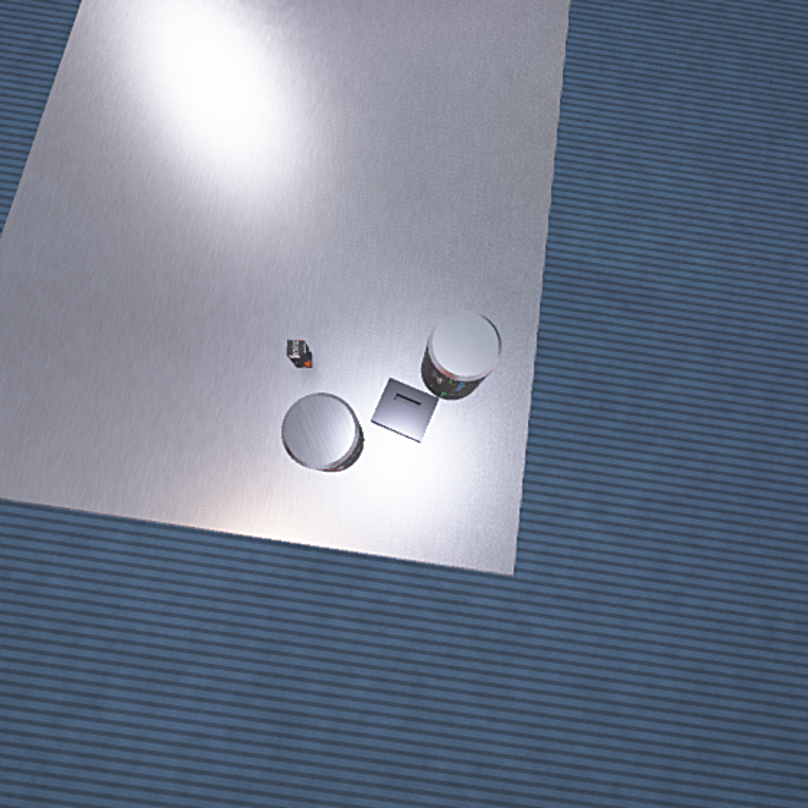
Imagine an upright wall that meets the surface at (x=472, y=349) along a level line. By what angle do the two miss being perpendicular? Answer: around 0 deg
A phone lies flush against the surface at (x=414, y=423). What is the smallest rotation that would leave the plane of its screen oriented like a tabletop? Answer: around 0 deg
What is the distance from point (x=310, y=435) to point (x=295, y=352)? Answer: around 4 in
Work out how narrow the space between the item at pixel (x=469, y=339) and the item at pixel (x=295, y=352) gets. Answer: around 5 in
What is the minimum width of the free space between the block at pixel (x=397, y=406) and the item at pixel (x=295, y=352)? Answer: around 4 in
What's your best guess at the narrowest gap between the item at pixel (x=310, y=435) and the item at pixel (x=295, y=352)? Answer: around 2 in
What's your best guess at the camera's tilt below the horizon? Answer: around 80 deg
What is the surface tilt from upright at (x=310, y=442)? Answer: around 90 deg
